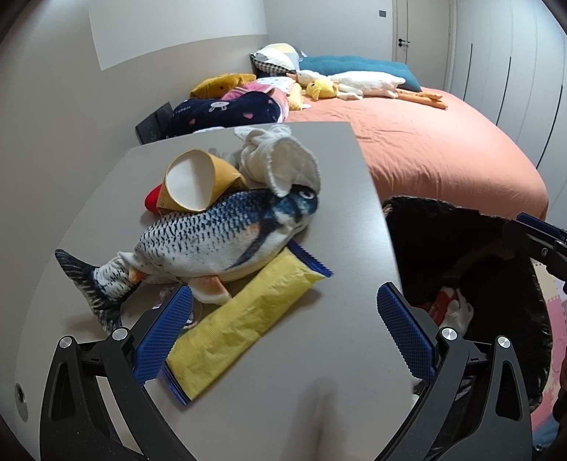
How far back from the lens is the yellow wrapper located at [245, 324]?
About 14.0 cm.

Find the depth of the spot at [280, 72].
About 142.6 cm.

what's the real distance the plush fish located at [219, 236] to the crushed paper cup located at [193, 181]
About 5.2 cm.

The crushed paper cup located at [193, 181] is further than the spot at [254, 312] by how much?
About 2.5 cm.

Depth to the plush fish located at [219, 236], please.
About 15.8 cm.

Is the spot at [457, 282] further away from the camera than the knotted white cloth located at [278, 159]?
Yes.

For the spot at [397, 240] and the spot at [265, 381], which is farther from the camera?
The spot at [397, 240].

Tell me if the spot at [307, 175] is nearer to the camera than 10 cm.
No.

